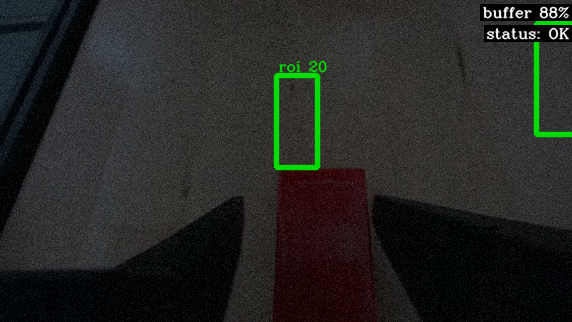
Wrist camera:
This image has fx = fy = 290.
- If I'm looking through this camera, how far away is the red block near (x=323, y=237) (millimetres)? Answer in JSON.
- {"value_mm": 103}
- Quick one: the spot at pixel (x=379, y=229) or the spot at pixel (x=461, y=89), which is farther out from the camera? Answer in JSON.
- {"value": "spot at pixel (x=461, y=89)"}
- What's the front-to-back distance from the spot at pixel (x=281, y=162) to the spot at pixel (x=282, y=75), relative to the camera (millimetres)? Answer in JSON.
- {"value_mm": 23}
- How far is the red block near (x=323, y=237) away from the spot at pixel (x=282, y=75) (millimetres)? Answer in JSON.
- {"value_mm": 96}
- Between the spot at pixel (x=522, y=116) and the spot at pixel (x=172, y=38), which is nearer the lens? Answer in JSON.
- {"value": "spot at pixel (x=522, y=116)"}
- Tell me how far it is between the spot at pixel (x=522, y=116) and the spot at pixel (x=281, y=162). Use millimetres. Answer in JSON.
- {"value_mm": 114}
